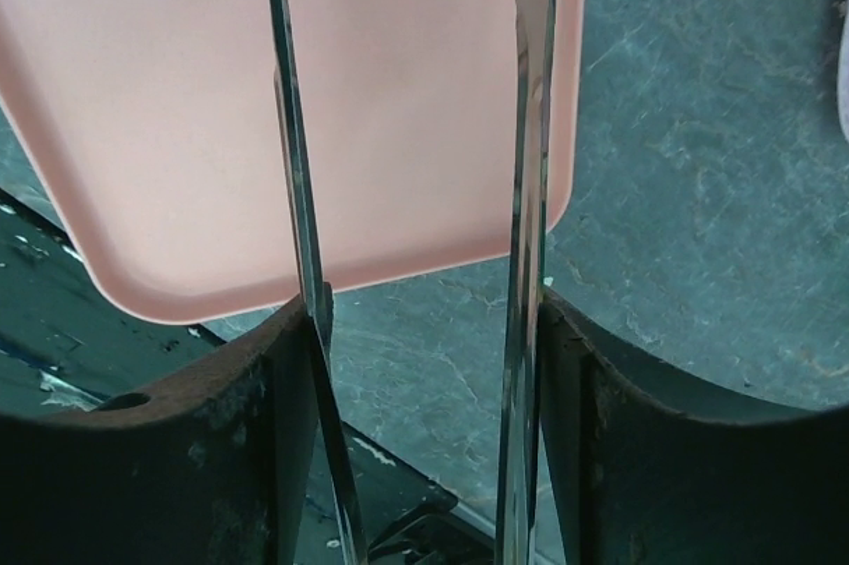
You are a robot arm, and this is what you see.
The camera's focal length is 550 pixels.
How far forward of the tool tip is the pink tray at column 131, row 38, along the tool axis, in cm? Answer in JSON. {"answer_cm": 10.1}
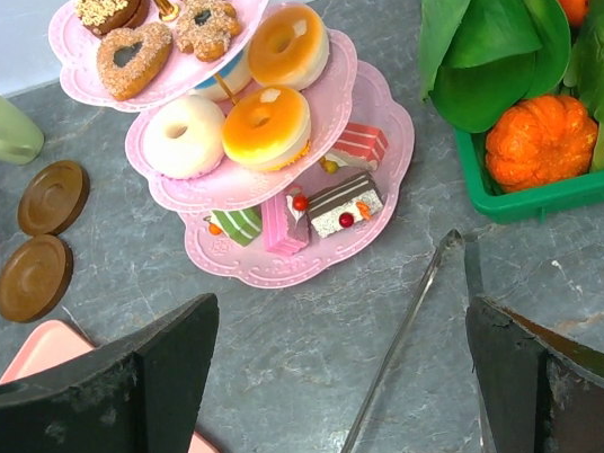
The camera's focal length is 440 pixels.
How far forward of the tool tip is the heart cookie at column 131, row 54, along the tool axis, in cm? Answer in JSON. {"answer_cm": 17.4}
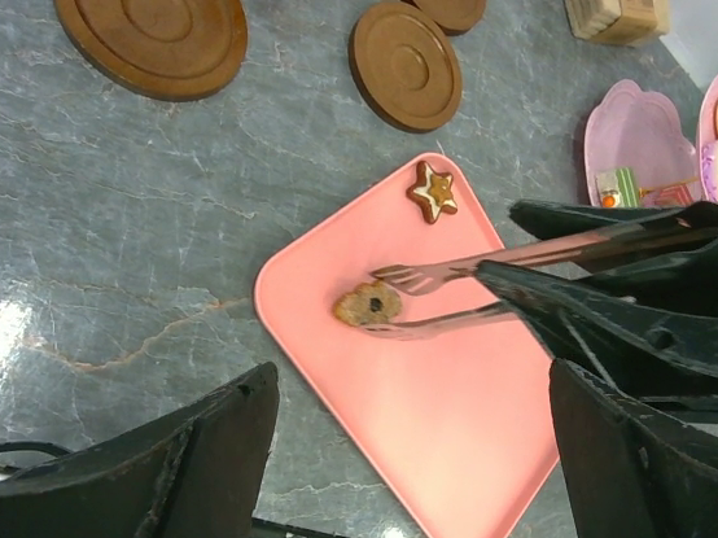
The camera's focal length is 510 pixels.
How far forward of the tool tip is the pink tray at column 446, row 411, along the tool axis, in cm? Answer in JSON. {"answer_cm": 13.2}
